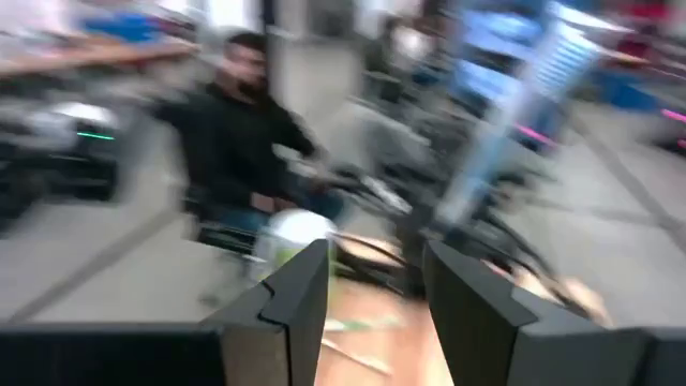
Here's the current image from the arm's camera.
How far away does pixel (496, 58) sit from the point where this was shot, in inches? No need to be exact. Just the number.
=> 43
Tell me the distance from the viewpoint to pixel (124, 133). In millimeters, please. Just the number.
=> 3477
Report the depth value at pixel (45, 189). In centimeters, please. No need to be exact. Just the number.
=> 270
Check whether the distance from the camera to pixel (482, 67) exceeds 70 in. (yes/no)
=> No
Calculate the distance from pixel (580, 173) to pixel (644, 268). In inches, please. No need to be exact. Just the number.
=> 60
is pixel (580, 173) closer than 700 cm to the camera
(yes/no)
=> Yes
